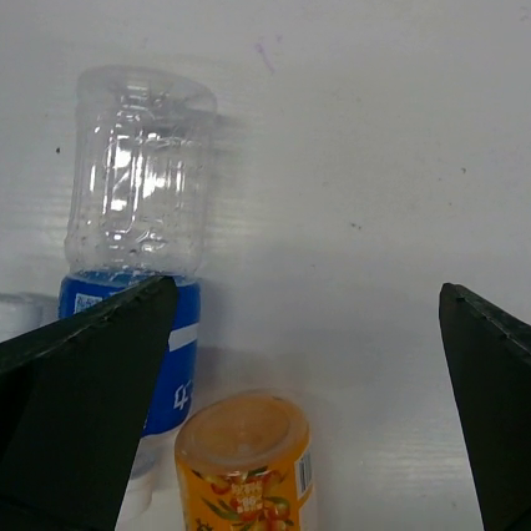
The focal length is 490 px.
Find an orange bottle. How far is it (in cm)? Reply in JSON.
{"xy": [243, 463], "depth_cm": 20.9}
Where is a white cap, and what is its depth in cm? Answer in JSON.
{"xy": [0, 313], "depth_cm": 21.3}
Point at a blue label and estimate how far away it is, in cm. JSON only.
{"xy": [180, 363], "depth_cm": 22.3}
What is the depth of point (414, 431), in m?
0.290
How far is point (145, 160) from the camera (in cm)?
26.9
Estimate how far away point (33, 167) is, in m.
0.259
